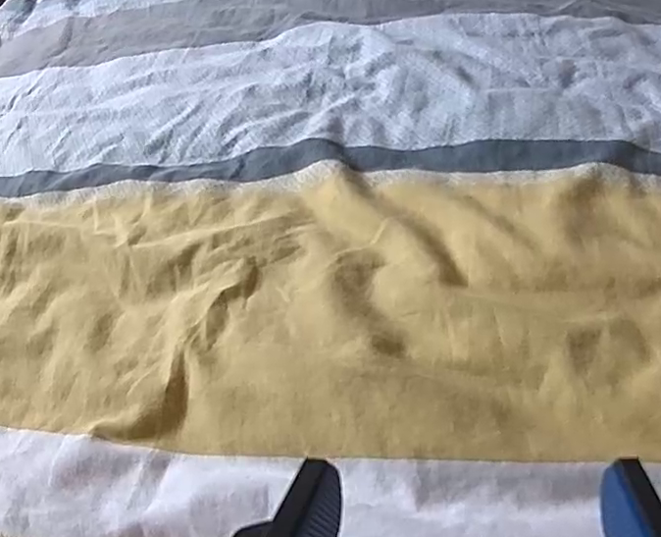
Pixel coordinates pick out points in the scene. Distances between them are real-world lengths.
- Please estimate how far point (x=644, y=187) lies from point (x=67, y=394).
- 30.8 cm
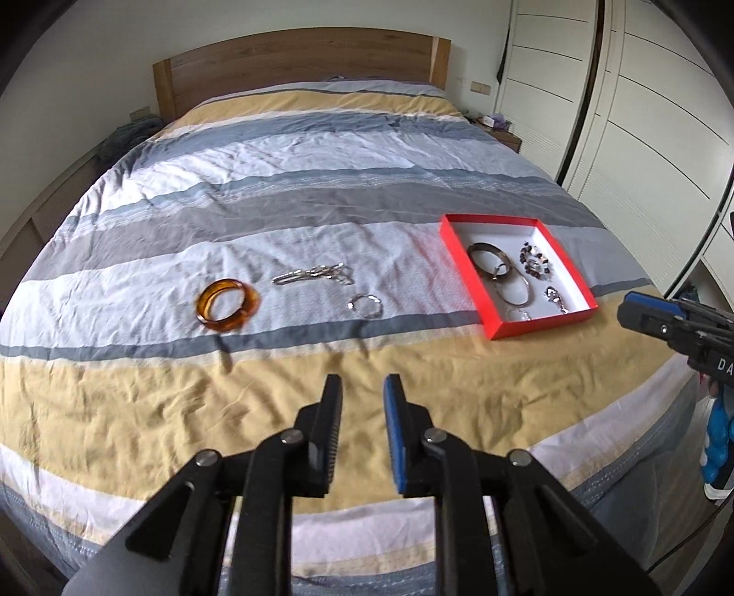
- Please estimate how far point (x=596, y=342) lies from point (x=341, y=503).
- 39.5 cm
